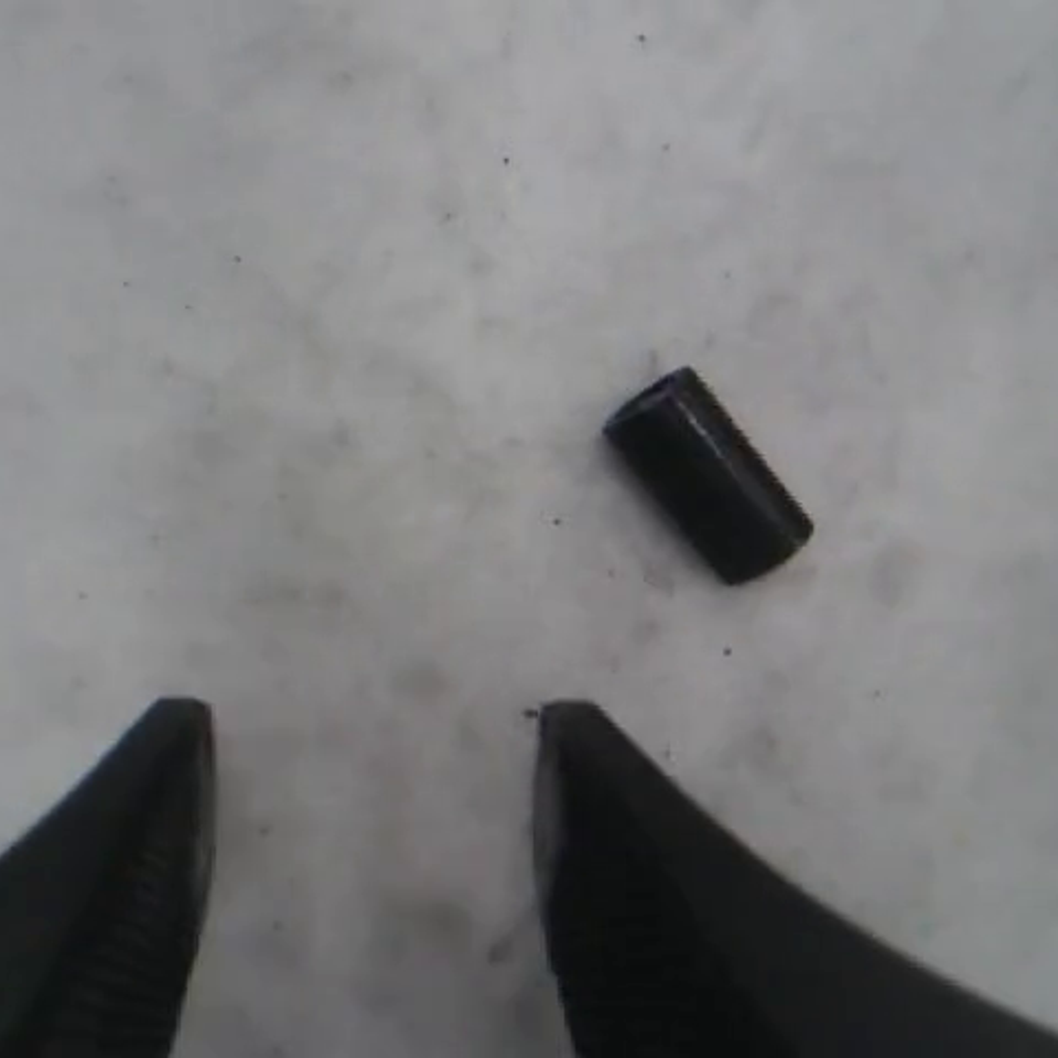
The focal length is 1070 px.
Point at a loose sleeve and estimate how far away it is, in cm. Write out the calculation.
Pixel: (706, 472)
Edge pixels: (639, 392), (775, 565)
Size in pixels = sqrt((775 - 639)**2 + (565 - 392)**2) = 220 px
Physical size ~ 3.6 cm
Depth = focal length * physical size / size in pixels = 1070 * 3.6 / 220 = 17.5 cm
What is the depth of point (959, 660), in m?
0.195
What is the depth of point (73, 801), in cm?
9.1
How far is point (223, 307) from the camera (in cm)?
18.5
